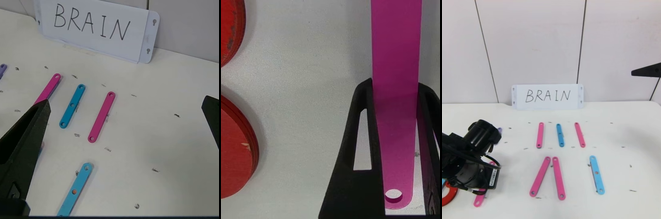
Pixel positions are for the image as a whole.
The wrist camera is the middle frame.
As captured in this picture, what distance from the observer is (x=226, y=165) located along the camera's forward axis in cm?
15.2

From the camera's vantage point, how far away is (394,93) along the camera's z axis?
0.11 meters

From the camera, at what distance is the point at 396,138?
115 millimetres

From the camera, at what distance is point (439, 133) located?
0.10 m

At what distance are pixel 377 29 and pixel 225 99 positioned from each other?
0.09 meters

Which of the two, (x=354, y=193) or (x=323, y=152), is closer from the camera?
(x=354, y=193)

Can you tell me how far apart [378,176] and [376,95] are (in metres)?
0.04

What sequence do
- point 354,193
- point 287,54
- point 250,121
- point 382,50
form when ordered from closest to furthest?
point 354,193
point 382,50
point 287,54
point 250,121

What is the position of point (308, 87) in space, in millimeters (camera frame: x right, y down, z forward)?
(-10, -11, 131)

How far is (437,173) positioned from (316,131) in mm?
78

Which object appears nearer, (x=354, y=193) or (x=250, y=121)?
(x=354, y=193)

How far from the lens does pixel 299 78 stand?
129 millimetres

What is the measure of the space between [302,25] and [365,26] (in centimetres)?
2.8

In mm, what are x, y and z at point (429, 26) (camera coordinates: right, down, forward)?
(43, -36, 106)

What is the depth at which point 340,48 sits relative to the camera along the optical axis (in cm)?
11.9

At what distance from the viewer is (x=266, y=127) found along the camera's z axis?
14.6cm

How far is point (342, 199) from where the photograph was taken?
7.2 centimetres
